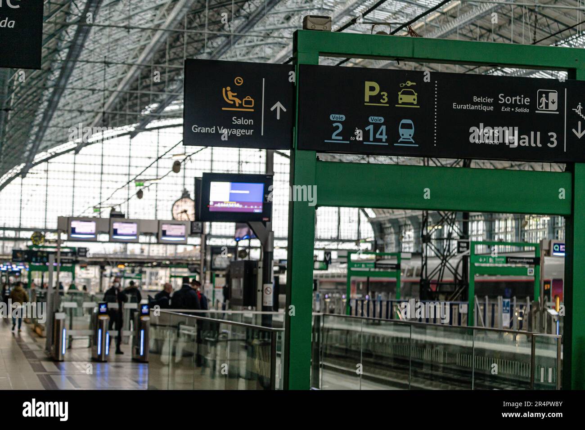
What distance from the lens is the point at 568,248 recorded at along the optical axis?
7008 mm

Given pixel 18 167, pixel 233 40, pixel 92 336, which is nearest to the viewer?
pixel 92 336

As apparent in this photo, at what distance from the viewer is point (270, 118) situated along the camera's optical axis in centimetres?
659

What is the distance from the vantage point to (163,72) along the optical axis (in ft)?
133

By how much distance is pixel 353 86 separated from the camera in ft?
22.0

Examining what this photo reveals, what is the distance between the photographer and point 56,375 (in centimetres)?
1214

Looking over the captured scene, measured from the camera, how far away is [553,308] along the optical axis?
20.3m

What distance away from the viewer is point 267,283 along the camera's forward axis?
1355cm

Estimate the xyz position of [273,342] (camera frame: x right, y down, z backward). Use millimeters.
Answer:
(-157, 1040, -6434)

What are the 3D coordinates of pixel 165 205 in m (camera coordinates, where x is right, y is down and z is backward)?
(-9.47, -0.72, -58.56)

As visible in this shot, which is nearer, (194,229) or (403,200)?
(403,200)

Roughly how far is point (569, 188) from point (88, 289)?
45.9 metres

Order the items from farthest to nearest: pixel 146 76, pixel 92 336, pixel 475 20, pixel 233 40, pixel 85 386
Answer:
pixel 146 76 > pixel 233 40 > pixel 475 20 > pixel 92 336 > pixel 85 386

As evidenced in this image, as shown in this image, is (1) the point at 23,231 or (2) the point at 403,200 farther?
(1) the point at 23,231

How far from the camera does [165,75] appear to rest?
41125 mm

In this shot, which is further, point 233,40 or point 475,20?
point 233,40

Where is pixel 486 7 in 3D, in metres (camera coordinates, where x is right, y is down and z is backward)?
(6.33, -6.75, -25.61)

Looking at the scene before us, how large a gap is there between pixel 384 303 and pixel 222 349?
15.6 m

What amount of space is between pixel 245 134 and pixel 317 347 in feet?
17.6

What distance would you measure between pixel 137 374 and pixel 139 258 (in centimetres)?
3673

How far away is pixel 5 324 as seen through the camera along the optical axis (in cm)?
2716

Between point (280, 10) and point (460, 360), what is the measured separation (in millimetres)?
23287

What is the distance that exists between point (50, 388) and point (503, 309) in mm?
12887
